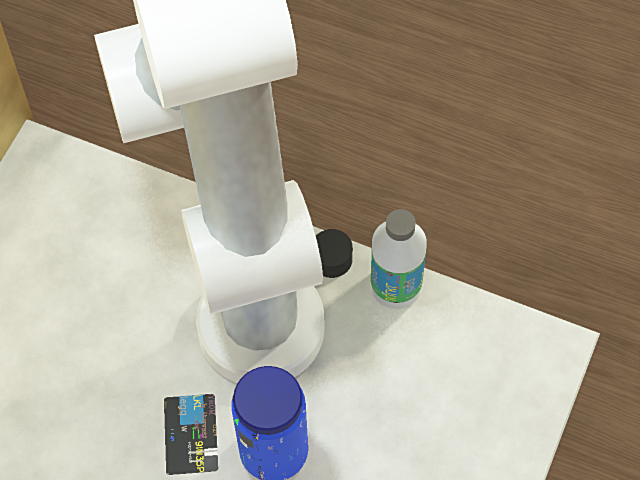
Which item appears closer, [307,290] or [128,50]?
[128,50]

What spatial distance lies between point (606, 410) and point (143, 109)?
1.151 m

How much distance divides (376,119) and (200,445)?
1064 millimetres

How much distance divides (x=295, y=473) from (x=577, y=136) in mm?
1137

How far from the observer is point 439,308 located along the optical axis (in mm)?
1618

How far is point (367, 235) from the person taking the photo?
2400mm

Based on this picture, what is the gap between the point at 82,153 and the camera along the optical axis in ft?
5.630

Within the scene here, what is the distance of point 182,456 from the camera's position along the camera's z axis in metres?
1.543

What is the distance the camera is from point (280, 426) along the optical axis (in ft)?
4.590

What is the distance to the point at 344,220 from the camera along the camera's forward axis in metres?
2.413

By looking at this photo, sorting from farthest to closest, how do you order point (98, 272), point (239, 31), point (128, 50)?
point (98, 272) > point (128, 50) > point (239, 31)

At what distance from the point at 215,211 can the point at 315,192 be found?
1.097m

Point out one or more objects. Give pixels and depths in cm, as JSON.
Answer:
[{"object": "cap", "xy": [334, 252], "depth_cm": 161.9}, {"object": "jar", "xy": [270, 423], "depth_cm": 140.0}]

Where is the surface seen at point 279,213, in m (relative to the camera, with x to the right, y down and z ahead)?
(-0.037, -0.024, 1.368)

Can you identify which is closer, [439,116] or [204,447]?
[204,447]

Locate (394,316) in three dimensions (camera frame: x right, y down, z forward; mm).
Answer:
(81, 83, 1614)

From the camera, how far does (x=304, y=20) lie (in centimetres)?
259.9

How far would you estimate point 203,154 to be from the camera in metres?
1.288
